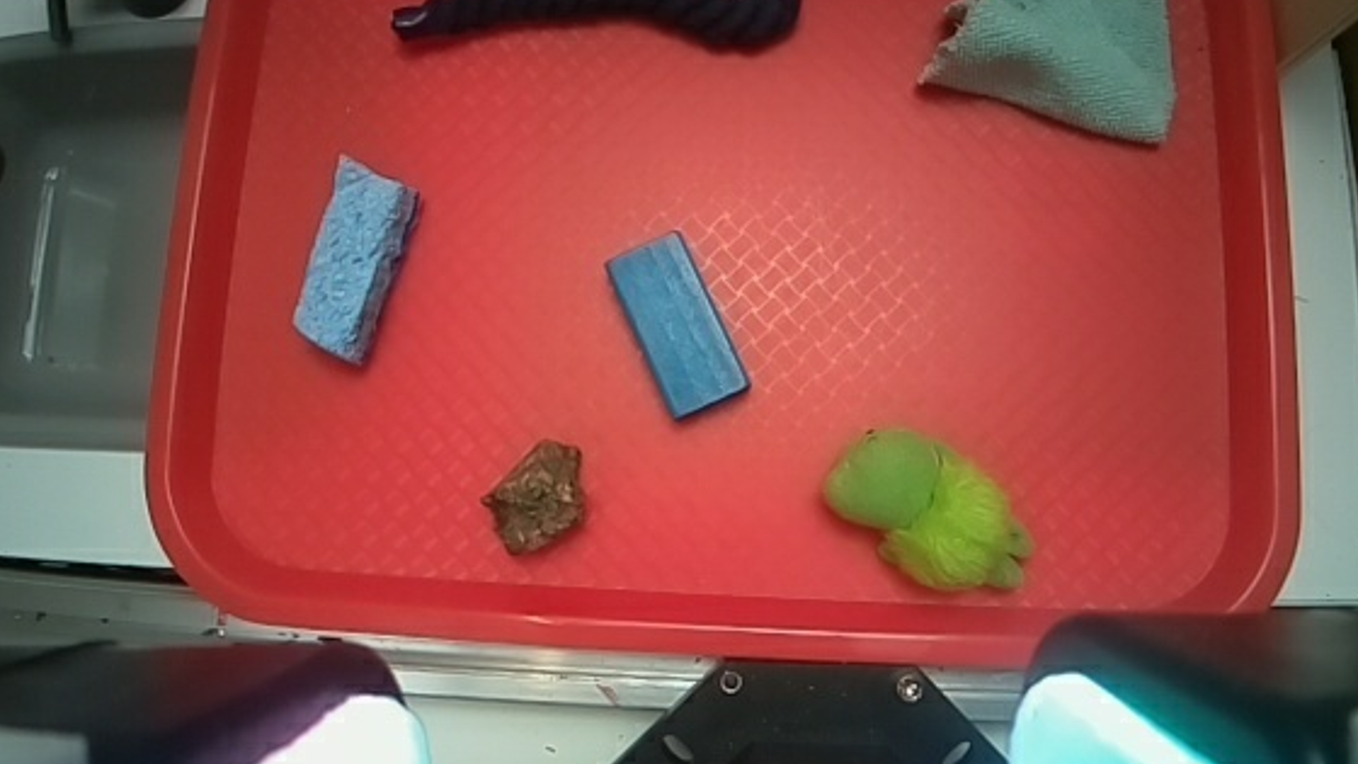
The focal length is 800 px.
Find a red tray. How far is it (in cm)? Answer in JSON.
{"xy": [757, 563], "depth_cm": 28.9}
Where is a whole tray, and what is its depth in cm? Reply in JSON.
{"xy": [757, 221], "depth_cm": 30.1}
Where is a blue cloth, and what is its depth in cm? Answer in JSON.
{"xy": [1068, 30], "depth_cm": 29.1}
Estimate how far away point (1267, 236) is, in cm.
27.8
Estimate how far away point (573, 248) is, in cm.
30.4
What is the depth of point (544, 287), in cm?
30.3
